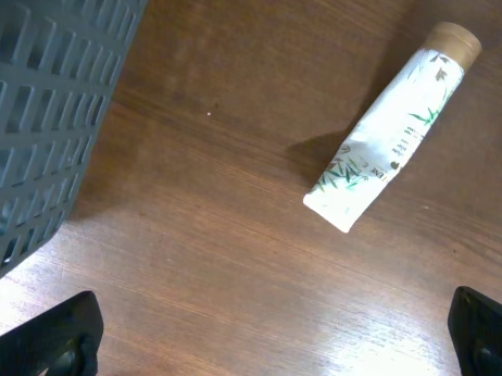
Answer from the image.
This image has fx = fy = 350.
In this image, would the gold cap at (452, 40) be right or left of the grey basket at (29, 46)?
right
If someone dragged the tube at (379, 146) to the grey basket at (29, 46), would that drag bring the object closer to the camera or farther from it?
closer
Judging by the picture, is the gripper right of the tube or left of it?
left
